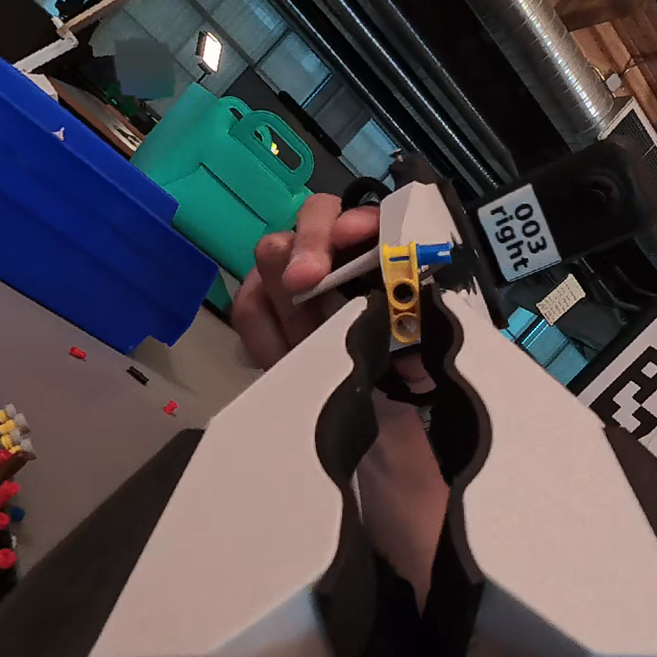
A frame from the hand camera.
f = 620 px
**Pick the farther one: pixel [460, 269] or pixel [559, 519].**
pixel [460, 269]

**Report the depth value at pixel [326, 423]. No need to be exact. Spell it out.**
four inches

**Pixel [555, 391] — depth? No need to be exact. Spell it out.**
four inches

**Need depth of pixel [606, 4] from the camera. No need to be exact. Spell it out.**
one hundred forty-one inches

